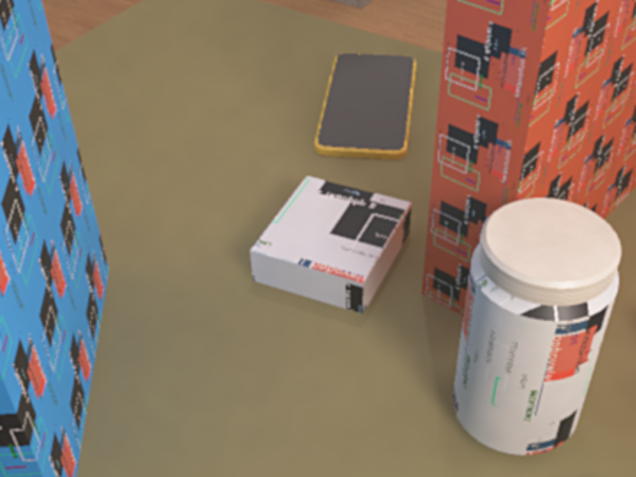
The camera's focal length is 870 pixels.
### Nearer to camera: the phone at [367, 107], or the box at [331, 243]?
I'd say the box.

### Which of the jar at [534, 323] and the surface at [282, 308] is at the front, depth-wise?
Should be the jar at [534, 323].

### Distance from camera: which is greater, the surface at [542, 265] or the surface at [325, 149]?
The surface at [325, 149] lies farther out.

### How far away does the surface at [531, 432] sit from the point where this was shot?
About 44.4 centimetres from the camera.

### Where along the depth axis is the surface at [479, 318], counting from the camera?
41.7 centimetres or so.

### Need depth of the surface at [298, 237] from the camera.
Depth: 56.1 centimetres.

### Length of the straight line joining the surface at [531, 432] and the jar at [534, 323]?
Estimated: 8.1 centimetres.

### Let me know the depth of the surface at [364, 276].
Close to 53.2 centimetres.

